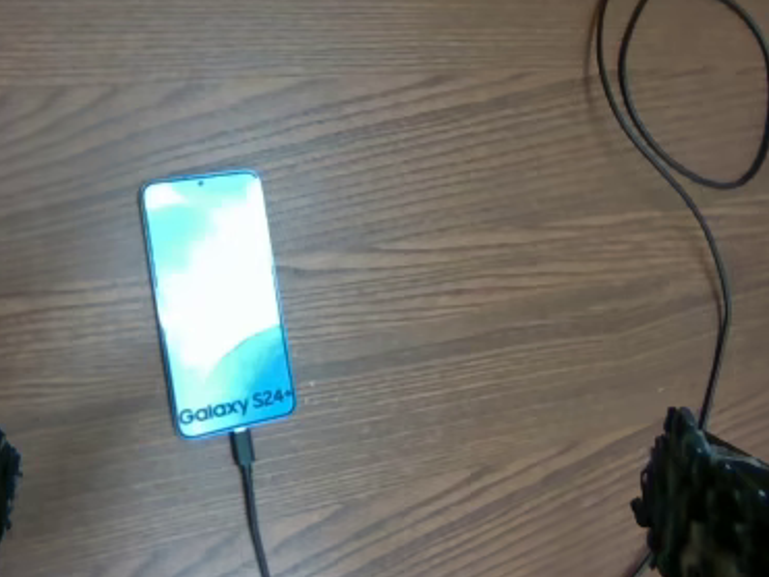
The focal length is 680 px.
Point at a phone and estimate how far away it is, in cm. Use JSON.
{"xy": [206, 223], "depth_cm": 42.3}
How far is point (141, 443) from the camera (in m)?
0.402
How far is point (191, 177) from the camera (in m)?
0.426
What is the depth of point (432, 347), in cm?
47.2
